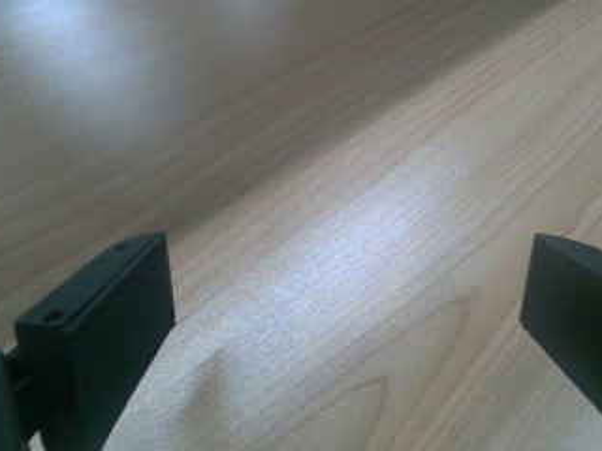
### Camera distance of the point at (522, 198) in millimetres? Just the number.
157

### Depth reading at the point at (243, 168) in millimetres? Just the number.
164

### Camera distance of the point at (19, 361) in millimetres? Just the number.
60

### How far away from the viewer does the point at (593, 433) sit in millimetres? Just the number.
111

### Find the real distance, not the image one, between the point at (104, 188) and the point at (527, 70). In millimetres, please. Just the number.
207

